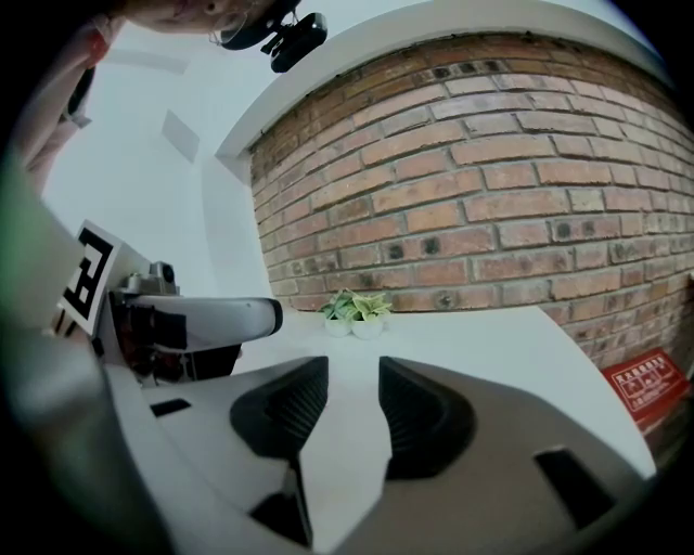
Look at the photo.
Taking depth into account, the point at (465, 304) and the point at (477, 243) are 0.13 m apart.
The point at (424, 197) sits 0.30 m from the camera.
From the viewpoint of this photo, the point at (394, 314) is 0.37 m away.
Between the point at (493, 197) and the point at (465, 304), the object deeper in the scene is the point at (465, 304).
The point at (254, 273) is at a depth of 0.57 m.
Between the point at (269, 262) and the point at (477, 243), the one closer to the camera is the point at (477, 243).
The direct distance between the point at (394, 314) and the point at (493, 197) works out to 0.33 m.
